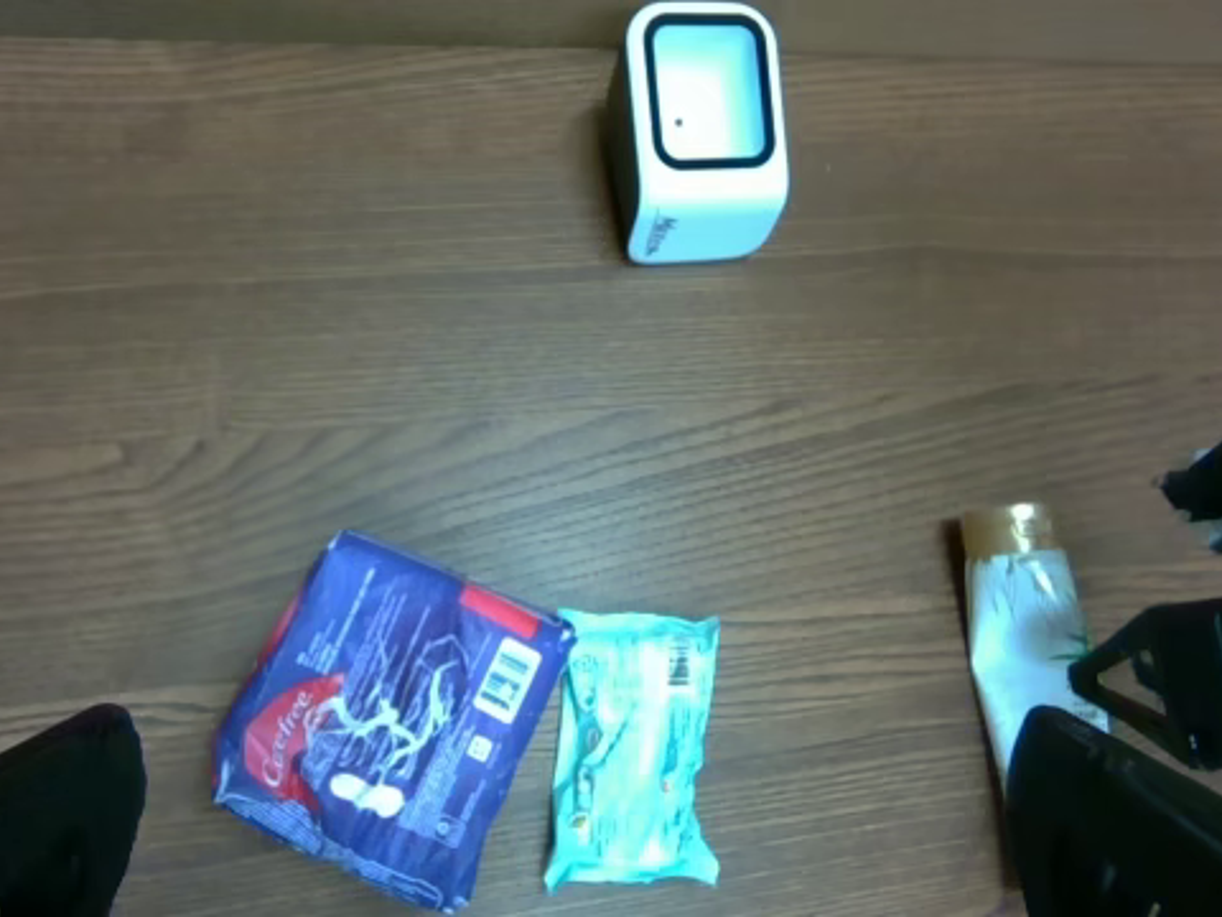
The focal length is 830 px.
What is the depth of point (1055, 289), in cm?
55.5
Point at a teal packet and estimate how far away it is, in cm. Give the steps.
Location: (640, 676)
Endpoints: (558, 750), (701, 750)
Apparent size = 701 - 558 = 143 px
Real size ≈ 6.8 cm
Depth = focal length * real size / apparent size = 830 * 6.8 / 143 = 39.5 cm
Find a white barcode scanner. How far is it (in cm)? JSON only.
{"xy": [696, 92], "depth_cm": 44.9}
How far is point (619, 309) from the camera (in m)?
0.49
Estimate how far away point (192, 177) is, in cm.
46.6
